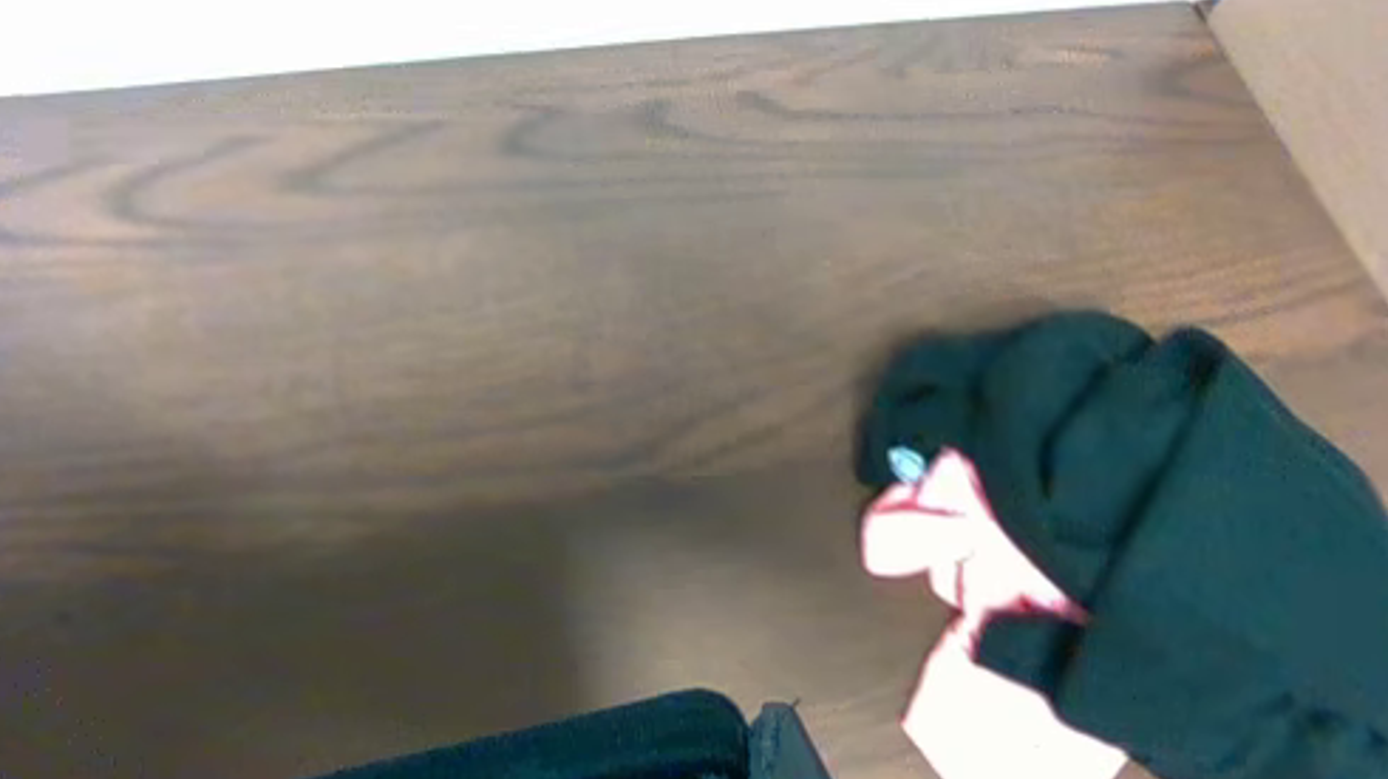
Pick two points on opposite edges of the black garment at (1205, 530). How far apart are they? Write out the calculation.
Actual size ≈ 16.2 cm
Edge pixels: (1051, 698), (1302, 426)
Size in the image = sqrt((1302 - 1051)^2 + (698 - 426)^2) = 370 px
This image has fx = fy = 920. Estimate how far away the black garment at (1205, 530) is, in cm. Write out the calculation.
Depth = focal length * actual size / size in the image = 920 * 16.2 / 370 = 40.3 cm
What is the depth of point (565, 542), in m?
0.48
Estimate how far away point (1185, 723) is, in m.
0.40
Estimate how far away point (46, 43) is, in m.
0.57
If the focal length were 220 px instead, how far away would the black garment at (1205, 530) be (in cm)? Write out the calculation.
Depth = focal length * actual size / size in the image = 220 * 16.2 / 370 = 9.6 cm
